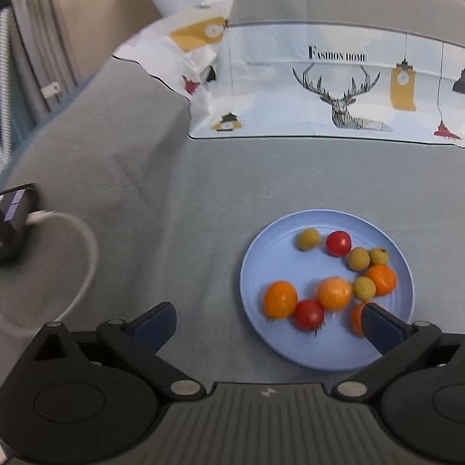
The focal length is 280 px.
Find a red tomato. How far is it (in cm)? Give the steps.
Location: (339, 240)
Edge pixels: (325, 243), (351, 243)
Span in the image = 351 − 325 = 26 px
Real span ≈ 3.0 cm
Depth = focal length × real span ÷ span in the image = 280 × 3.0 ÷ 26 = 32.3 cm
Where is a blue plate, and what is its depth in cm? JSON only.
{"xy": [273, 258], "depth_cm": 32.8}
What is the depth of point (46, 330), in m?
0.073
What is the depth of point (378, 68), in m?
0.502
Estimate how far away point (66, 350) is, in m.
0.065
